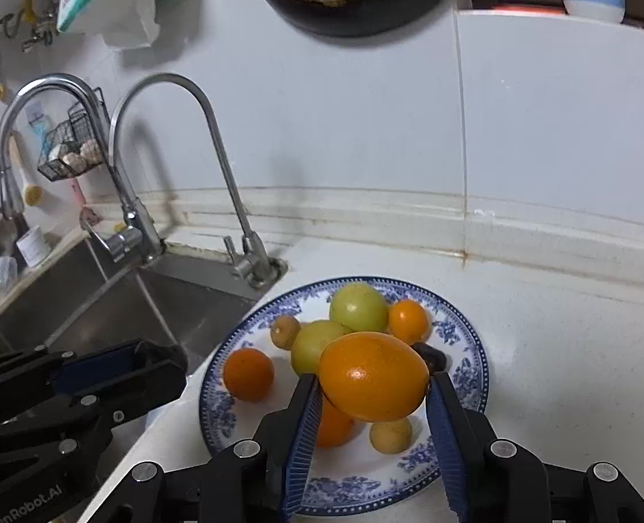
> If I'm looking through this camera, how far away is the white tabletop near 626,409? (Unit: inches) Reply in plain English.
Looks like 6.3 inches.
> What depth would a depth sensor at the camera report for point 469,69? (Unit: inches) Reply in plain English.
Somewhere near 10.1 inches.
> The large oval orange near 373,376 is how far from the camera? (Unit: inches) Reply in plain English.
Looks like 3.9 inches.
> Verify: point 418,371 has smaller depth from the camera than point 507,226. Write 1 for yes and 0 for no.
1
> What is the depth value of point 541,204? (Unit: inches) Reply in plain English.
Maybe 11.3 inches.
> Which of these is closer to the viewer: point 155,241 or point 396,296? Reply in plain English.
Going with point 396,296.
